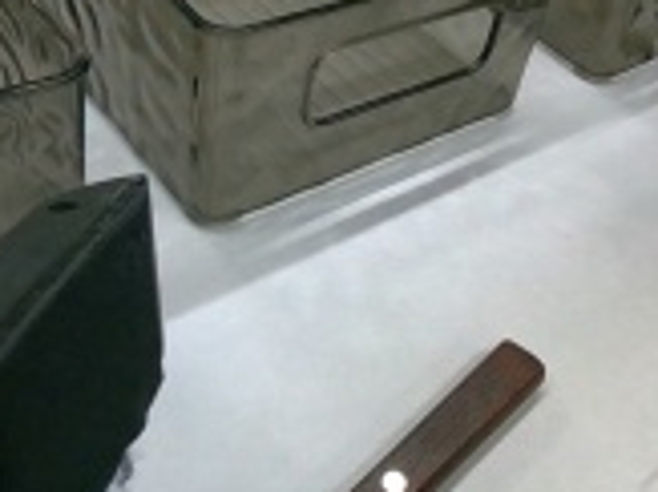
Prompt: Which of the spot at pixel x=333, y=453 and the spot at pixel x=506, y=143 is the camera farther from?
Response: It would be the spot at pixel x=506, y=143.

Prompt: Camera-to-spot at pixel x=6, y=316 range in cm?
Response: It's roughly 7.2 cm from the lens.

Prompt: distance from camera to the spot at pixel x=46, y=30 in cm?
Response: Around 22.8 cm.

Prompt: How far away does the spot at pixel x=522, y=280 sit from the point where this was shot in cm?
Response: It's 28.9 cm away.

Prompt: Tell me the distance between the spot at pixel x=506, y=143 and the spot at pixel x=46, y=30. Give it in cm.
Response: Straight line: 18.2 cm.

